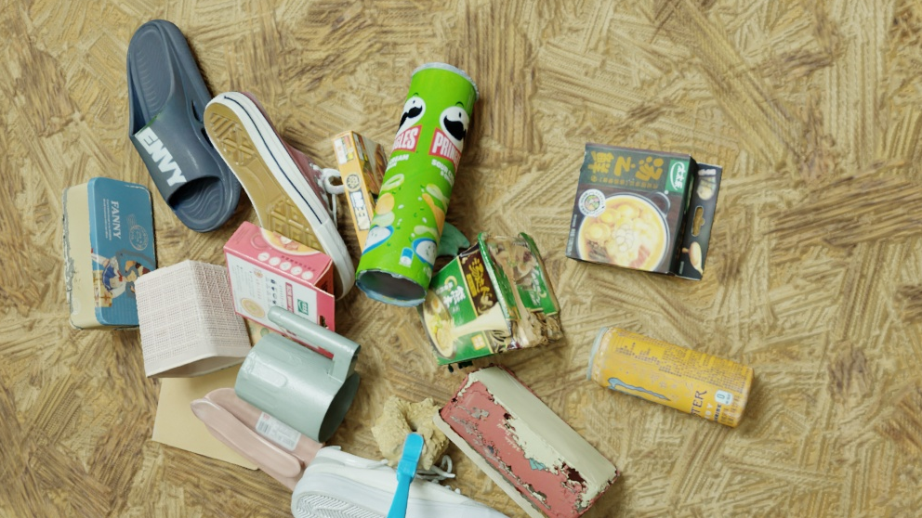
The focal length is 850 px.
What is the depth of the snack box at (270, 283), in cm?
88.7
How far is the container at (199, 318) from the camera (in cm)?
93.2
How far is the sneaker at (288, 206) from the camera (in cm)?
90.1
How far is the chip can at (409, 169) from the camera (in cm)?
82.4
